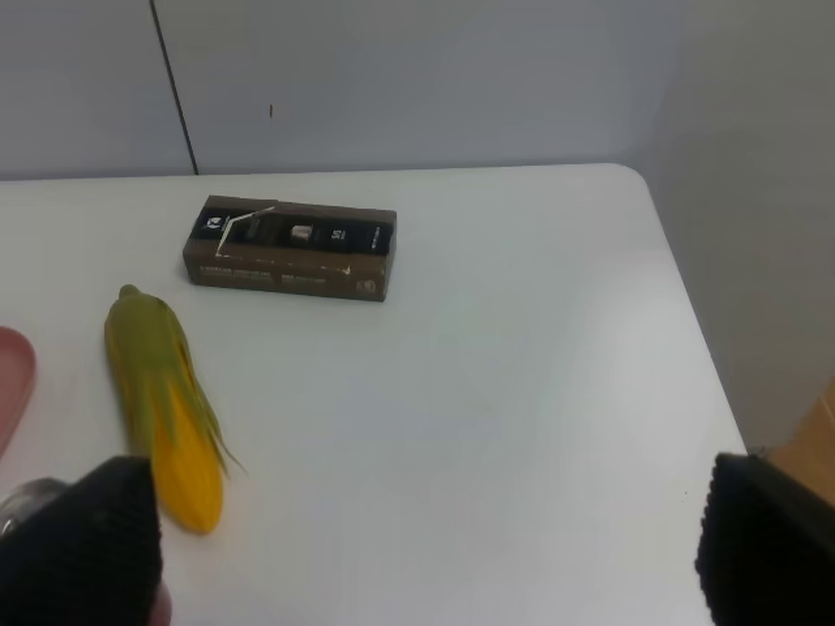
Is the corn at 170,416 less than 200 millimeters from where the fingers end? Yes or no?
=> no
